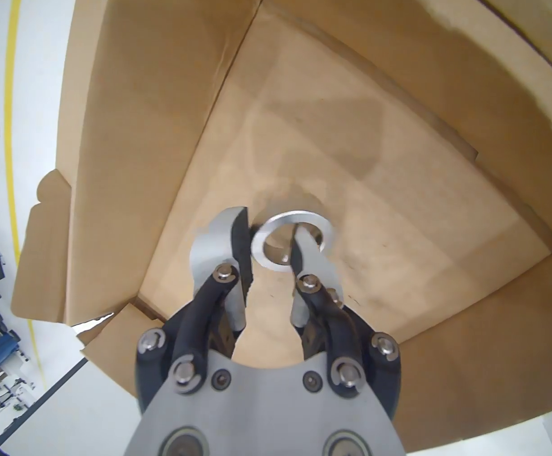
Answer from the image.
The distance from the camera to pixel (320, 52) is 104 mm.
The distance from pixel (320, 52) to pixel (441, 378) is 192 mm.
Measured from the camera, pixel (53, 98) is 296 mm away.
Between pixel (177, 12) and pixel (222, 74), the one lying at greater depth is pixel (222, 74).
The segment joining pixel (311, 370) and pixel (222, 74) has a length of 144 mm.
